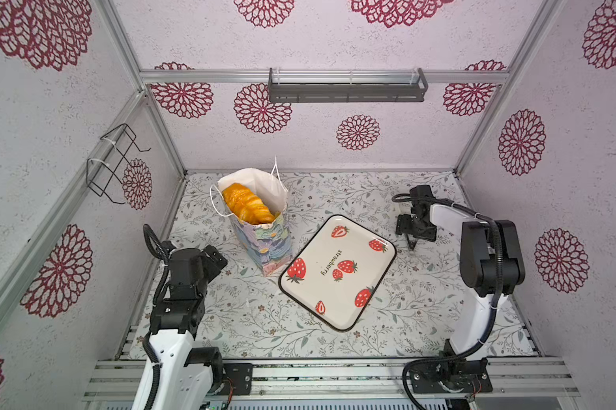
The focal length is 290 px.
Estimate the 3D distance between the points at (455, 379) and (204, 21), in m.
1.140
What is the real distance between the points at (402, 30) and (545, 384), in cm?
103.4
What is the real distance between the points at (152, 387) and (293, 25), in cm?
90.6
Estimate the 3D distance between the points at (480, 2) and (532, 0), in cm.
14.1
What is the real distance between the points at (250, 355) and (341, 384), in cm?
25.3
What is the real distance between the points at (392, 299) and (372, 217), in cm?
30.8
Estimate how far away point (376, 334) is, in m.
0.833
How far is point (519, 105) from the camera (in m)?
0.942
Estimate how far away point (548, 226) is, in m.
0.836
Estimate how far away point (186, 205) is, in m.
1.132
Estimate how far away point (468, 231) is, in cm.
56.5
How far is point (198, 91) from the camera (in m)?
1.006
